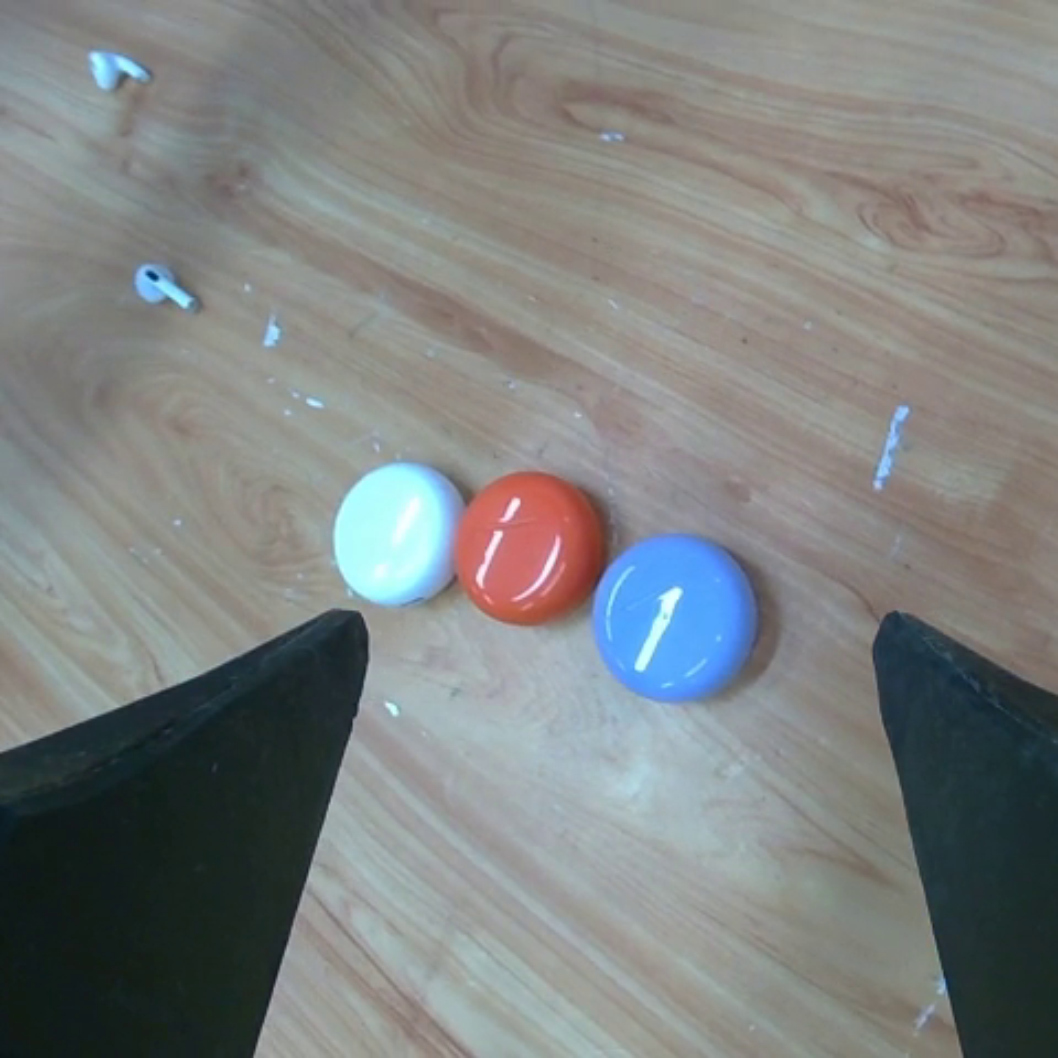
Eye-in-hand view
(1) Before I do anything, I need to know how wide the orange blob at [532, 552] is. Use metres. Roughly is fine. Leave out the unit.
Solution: 0.05
